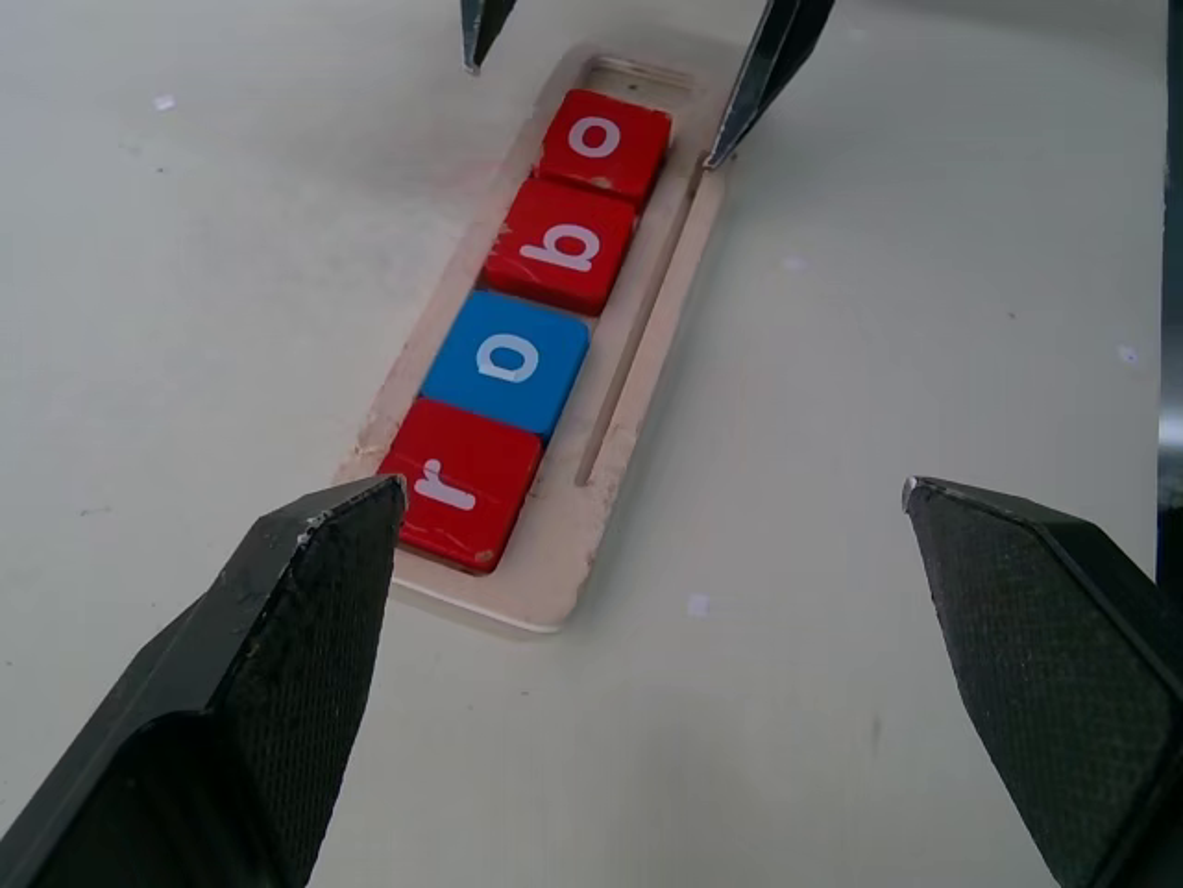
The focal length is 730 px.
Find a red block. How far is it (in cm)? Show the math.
Pixel: (470, 467)
Edges: (425, 550), (478, 416)
Size in pixels = sqrt((478 - 425)^2 + (550 - 416)^2) = 144 px
Real size ≈ 3.2 cm
Distance = focal length * real size / size in pixels = 730 * 3.2 / 144 = 16.2 cm
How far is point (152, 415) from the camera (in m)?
0.176
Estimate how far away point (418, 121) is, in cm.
21.7
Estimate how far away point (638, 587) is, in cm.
16.0
